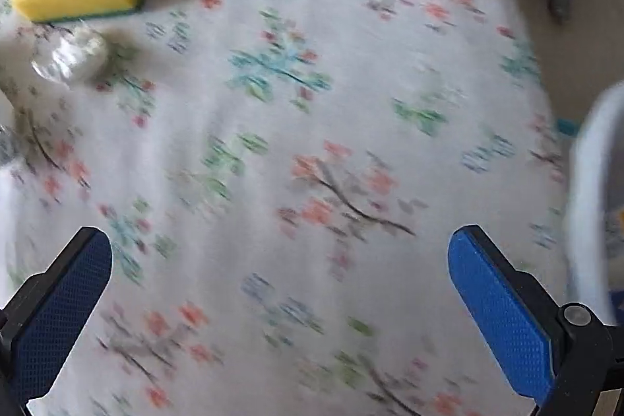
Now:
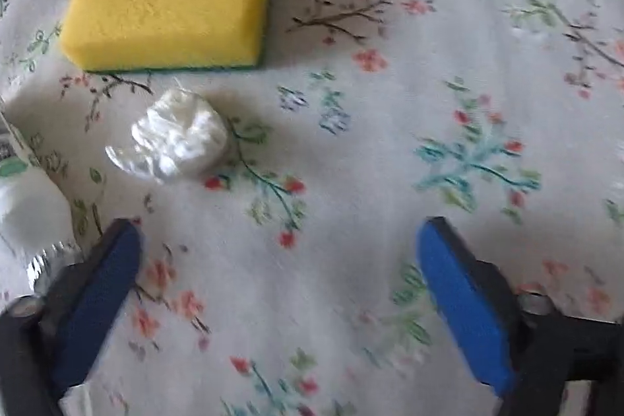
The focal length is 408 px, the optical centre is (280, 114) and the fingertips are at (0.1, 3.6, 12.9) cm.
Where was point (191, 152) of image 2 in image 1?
[78, 60]
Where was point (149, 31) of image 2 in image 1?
out of view
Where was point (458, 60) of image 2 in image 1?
out of view
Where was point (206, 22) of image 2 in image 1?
out of view
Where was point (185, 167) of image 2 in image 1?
[77, 72]
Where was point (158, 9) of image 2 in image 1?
out of view
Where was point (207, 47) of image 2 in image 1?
out of view
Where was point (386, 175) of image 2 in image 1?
[208, 77]
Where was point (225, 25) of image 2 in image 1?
out of view
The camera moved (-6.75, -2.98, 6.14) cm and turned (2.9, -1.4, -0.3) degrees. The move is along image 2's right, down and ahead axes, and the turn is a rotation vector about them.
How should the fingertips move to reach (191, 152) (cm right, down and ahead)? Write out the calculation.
Same point in image 1: (78, 60)
Lens distortion: too large to triangulate
Depth ~ 13.7 cm
Right of the camera = (x - centre x) * depth / focal length = (191 - 280) * 13.7 / 408 = -3.0 cm
Down from the camera = (y - centre y) * depth / focal length = (152 - 114) * 13.7 / 408 = 1.3 cm
From the fingertips = (right, down, depth) - fingertips = (-3.0, 1.3, 13.7) - (0.1, 3.6, 12.9) = (-3.1, -2.3, 0.8) cm
Would the fingertips close on that exact spot? no
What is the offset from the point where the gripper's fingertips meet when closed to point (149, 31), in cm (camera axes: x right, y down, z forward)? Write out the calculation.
Same point in image 1: out of view, so can't triangulate
Depth ~ 14.3 cm
Right of the camera ~ -4.9 cm
Down from the camera ~ -3.1 cm
From the fingertips = (right, down, depth) - fingertips = (-4.9, -3.1, 14.3) - (0.1, 3.6, 12.9) = (-5.0, -6.7, 1.4) cm
Would the fingertips close on that exact spot? no
